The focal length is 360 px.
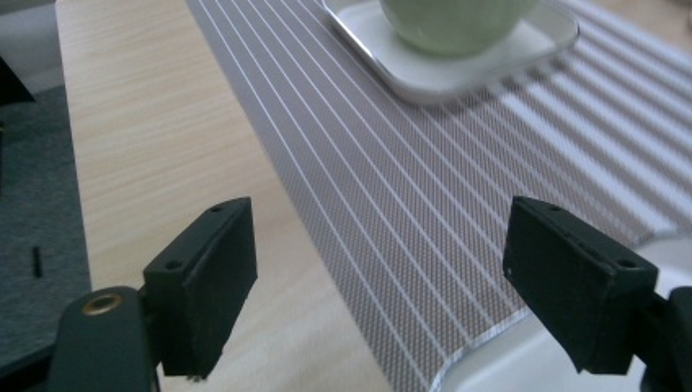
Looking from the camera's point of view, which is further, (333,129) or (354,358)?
(333,129)

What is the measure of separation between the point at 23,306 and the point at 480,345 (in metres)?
1.080

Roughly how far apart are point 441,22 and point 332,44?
0.299 ft

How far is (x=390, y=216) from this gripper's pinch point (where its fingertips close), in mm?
73

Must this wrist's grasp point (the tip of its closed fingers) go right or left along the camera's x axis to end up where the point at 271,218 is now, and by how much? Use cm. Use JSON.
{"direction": "left", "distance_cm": 4.9}

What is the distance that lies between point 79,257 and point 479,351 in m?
1.052

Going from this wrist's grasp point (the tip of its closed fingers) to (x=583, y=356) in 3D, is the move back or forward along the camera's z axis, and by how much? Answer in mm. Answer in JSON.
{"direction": "back", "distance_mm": 42}

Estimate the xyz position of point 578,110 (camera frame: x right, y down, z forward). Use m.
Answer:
(0.150, -0.055, 0.227)

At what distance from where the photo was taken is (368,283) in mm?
165

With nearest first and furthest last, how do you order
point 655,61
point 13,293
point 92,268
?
point 92,268, point 655,61, point 13,293

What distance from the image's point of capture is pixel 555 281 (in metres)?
0.079

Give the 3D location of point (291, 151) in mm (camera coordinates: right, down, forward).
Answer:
(-33, -27, 212)

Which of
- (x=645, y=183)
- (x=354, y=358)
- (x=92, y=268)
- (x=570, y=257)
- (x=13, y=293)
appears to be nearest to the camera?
(x=570, y=257)

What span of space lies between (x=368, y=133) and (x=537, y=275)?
0.489 ft

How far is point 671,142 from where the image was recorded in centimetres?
20.9

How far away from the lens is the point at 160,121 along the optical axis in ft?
0.754

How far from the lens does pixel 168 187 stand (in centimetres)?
20.0

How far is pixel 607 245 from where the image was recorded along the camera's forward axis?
0.239 feet

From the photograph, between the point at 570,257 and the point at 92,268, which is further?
the point at 92,268

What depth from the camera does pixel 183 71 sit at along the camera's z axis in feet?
0.852

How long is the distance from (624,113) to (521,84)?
65 mm

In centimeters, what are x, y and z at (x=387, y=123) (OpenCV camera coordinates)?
(2.6, -4.6, 22.3)

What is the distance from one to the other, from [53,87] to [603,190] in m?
1.658

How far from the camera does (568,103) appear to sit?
230mm

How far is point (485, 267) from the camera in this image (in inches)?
6.63

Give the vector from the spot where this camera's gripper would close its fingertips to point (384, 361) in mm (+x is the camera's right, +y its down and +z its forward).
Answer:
(6, 61, 33)

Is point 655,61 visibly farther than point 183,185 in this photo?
Yes
